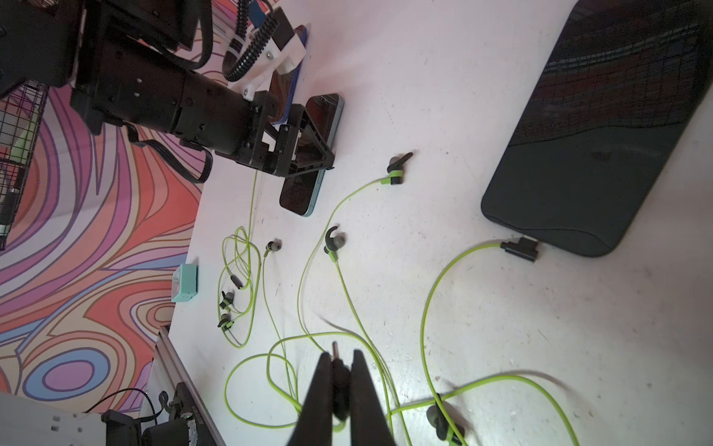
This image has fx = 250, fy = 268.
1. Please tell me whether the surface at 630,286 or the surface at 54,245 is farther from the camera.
The surface at 54,245.
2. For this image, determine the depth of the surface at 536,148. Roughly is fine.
17cm.
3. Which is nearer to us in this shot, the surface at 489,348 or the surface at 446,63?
The surface at 489,348.
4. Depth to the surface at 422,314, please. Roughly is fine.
20cm.
